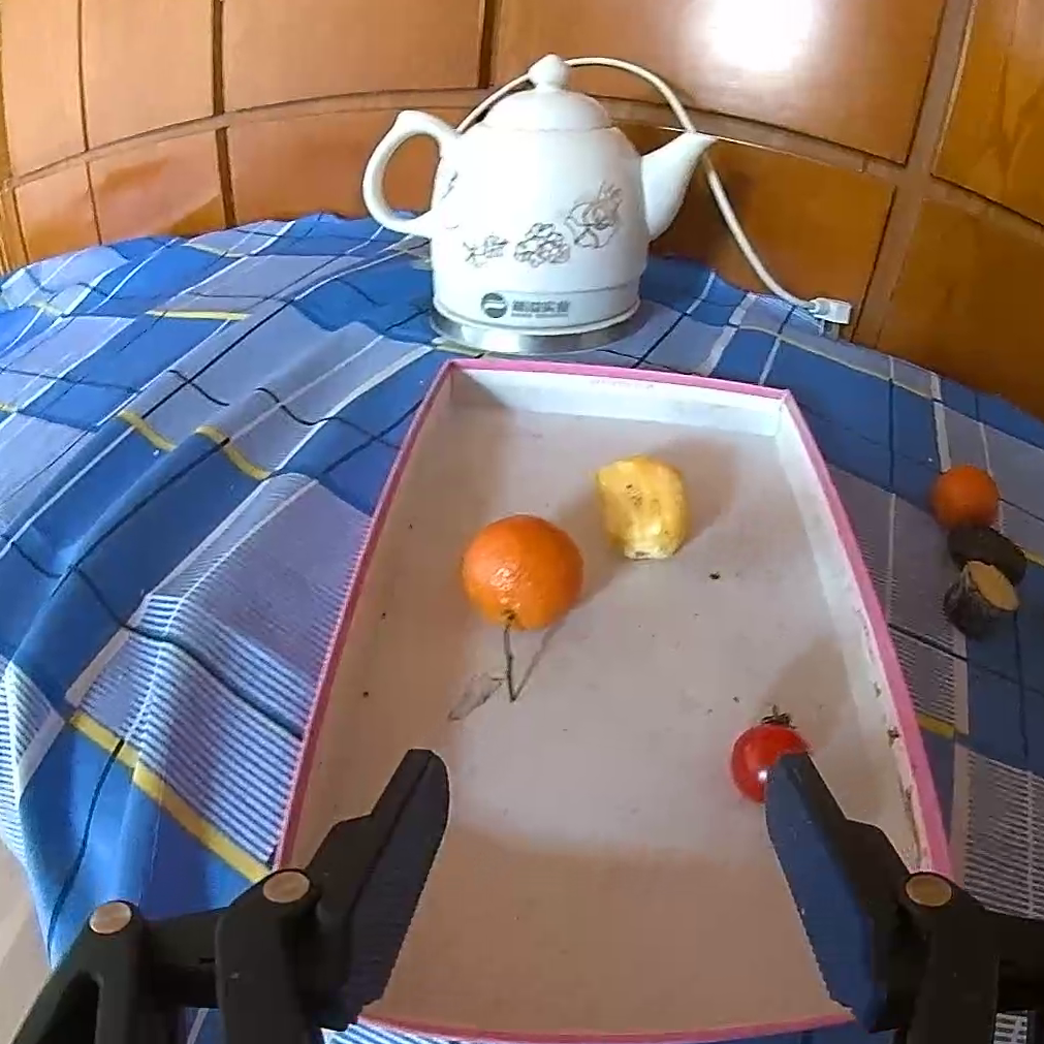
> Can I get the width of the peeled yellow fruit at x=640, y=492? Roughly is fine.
35 millimeters.
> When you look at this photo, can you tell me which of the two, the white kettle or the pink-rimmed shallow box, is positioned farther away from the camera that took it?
The white kettle.
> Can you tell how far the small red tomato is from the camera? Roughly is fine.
189 millimeters.
